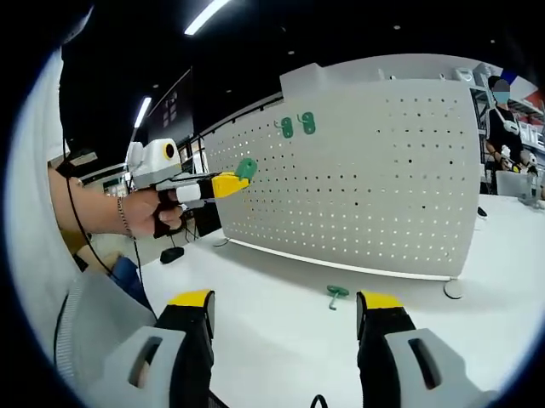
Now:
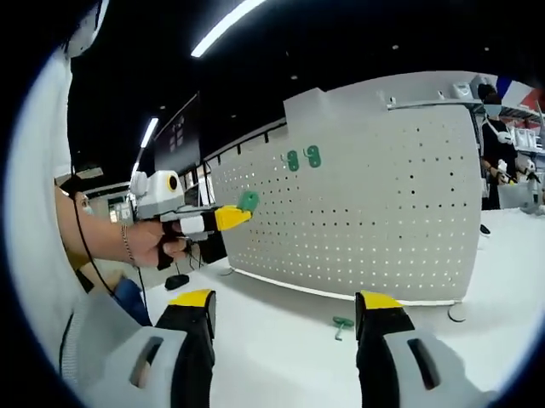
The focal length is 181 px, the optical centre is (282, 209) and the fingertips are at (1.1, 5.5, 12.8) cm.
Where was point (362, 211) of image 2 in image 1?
[357, 177]
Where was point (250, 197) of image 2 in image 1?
[249, 164]
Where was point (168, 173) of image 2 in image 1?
[164, 142]
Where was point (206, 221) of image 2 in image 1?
[203, 189]
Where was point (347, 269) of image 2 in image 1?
[342, 237]
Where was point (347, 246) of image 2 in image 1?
[342, 213]
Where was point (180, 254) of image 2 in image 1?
[176, 222]
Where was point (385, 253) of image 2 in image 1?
[380, 222]
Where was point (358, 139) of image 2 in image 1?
[354, 107]
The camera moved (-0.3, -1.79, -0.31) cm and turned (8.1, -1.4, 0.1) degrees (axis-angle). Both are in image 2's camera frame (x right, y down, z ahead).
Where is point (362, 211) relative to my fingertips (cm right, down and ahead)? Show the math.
Match in image 1: (357, 177)
Lens distortion: small
Corrected for the turn = (357, 177) rotated by (-8.1, 1.4, -0.1) degrees = (361, 203)
Parallax in y = 203 - 211 = -8 px, too small to triangulate
Depth by eye: about 31.0 cm
Right of the camera: about 14.7 cm
Down from the camera: about 0.4 cm
Offset = (right, down, depth) - fingertips = (14.7, 0.4, 31.0) - (1.1, 5.5, 12.8) = (13.6, -5.1, 18.2) cm
Between the fingers? no
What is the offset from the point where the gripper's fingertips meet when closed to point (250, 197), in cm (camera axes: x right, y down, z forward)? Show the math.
Match in image 1: (249, 164)
Lens distortion: too large to triangulate
Depth by eye: about 25.0 cm
Right of the camera = (x - centre x) * depth / focal length = (250 - 282) * 25.0 / 181 = -4.4 cm
Down from the camera = (y - centre y) * depth / focal length = (197 - 209) * 25.0 / 181 = -1.7 cm
Offset = (right, down, depth) - fingertips = (-4.4, -1.7, 25.0) - (1.1, 5.5, 12.8) = (-5.5, -7.2, 12.2) cm
Between the fingers? no
